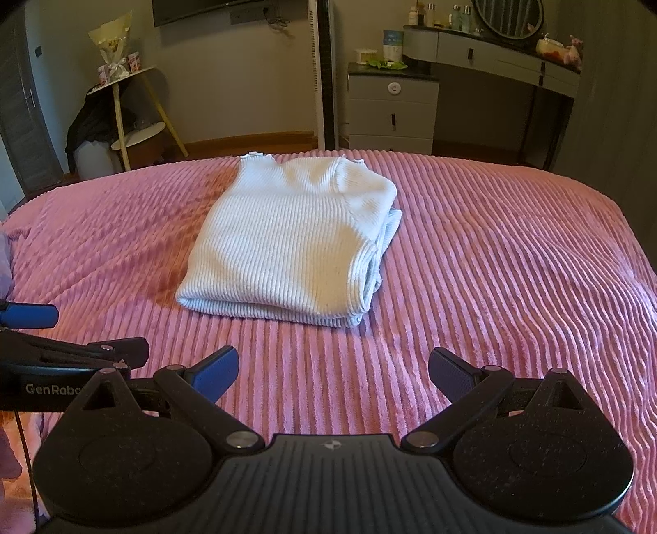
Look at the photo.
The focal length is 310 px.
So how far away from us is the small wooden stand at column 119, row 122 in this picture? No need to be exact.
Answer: 124cm.
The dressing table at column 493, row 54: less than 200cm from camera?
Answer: Yes.
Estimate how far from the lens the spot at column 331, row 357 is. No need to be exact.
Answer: 25cm.
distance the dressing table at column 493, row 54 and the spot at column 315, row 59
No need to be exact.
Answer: 82cm.
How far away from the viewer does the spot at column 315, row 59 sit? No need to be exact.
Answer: 118cm.
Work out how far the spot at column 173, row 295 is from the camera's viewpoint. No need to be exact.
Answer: 31cm.
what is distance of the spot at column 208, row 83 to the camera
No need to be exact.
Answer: 148cm.
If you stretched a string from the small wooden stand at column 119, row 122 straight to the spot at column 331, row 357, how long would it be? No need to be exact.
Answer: 183cm.
